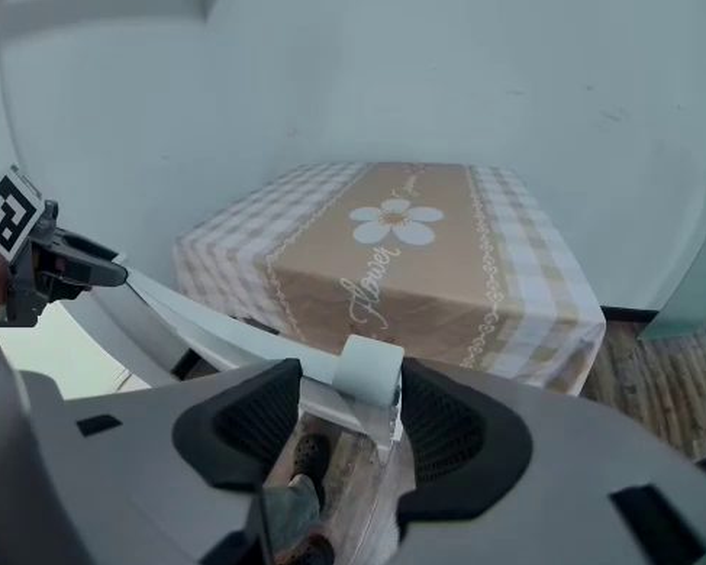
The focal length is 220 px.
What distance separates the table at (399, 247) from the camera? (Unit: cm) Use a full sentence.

Relative to the camera, the table at (399, 247) sits at a depth of 31.5cm.

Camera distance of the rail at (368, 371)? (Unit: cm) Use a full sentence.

The picture puts the rail at (368, 371) at a depth of 10.0cm.

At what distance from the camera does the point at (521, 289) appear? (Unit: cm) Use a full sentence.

The camera depth at the point at (521, 289) is 22.7cm.

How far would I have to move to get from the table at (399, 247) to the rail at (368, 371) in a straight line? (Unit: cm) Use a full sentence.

The distance of the table at (399, 247) from the rail at (368, 371) is about 24.3cm.

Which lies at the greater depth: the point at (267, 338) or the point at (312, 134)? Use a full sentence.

Checking the point at (267, 338) against the point at (312, 134), the farther from the camera turns out to be the point at (312, 134).

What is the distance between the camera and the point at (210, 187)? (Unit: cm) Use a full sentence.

Measured from the camera, the point at (210, 187) is 87.5cm away.

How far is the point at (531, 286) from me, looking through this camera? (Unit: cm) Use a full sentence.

Measured from the camera, the point at (531, 286) is 22.6cm away.

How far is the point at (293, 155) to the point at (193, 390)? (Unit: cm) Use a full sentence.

The distance separating the point at (293, 155) and the point at (193, 390) is roughly 101.7cm.

